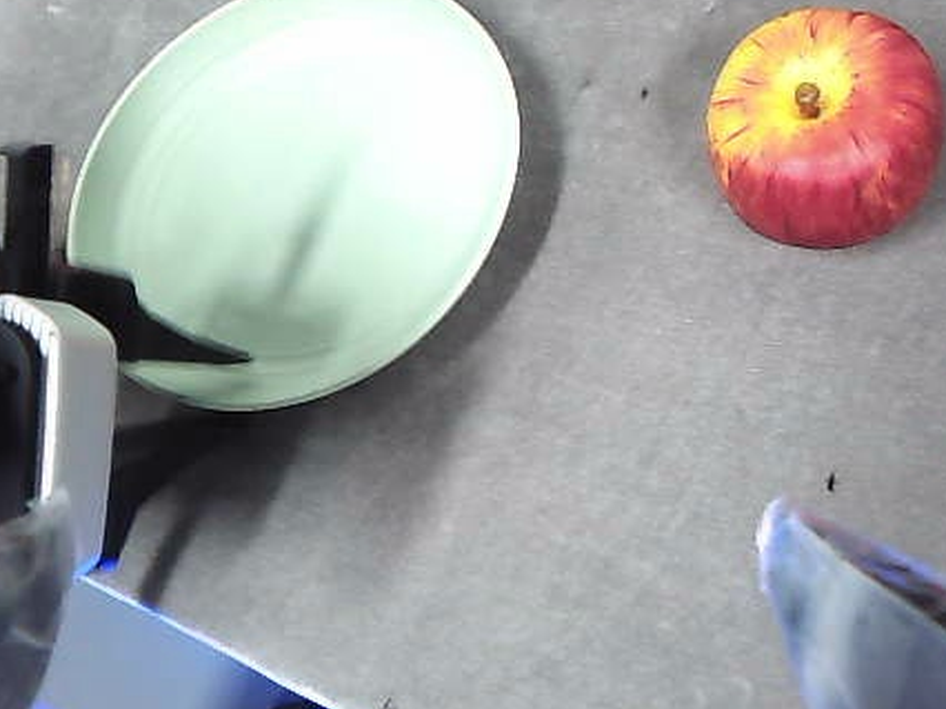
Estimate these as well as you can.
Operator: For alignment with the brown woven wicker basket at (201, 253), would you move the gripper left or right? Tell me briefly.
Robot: There isn't a brown woven wicker basket in this view.
